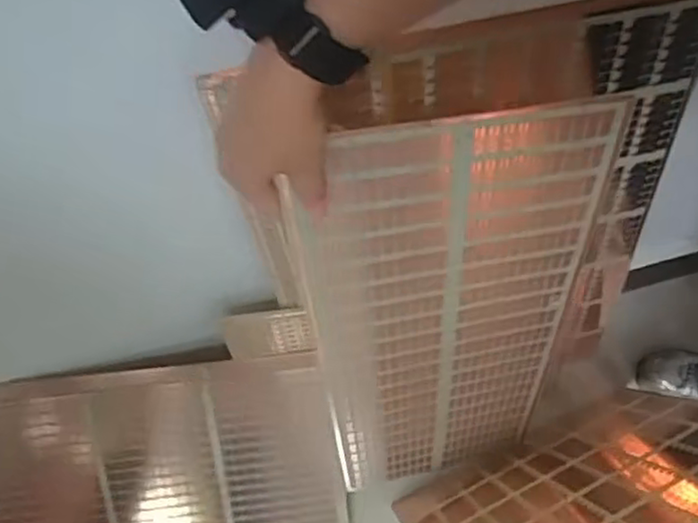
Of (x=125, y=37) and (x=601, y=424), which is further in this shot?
(x=601, y=424)

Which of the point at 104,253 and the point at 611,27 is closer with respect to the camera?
the point at 611,27

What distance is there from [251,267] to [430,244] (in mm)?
304

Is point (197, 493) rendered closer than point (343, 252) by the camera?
No

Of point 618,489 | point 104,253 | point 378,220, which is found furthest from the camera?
point 104,253

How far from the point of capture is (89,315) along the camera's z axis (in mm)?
812

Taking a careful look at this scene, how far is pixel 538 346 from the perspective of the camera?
69.7 cm

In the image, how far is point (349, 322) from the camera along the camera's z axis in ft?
1.978

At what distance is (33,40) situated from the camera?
59.5cm

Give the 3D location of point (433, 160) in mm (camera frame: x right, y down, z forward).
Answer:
(62, -70, 464)

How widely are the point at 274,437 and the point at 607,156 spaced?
22.72 inches

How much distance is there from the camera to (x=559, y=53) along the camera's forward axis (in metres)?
0.550

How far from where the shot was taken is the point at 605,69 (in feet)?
1.882

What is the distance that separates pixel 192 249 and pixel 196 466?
0.303 metres

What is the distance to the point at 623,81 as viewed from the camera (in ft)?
1.933

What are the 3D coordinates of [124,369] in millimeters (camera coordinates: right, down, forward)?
(-264, 132, 857)

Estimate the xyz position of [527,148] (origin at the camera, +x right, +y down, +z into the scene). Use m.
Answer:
(0.130, -0.081, 0.467)

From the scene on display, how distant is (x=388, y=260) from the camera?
1.772ft

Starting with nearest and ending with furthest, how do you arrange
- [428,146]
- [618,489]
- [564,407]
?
[428,146], [618,489], [564,407]

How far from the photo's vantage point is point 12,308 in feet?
2.599

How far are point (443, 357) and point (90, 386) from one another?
44.9 cm

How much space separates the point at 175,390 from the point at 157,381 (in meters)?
0.024

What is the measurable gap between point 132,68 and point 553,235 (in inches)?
15.26
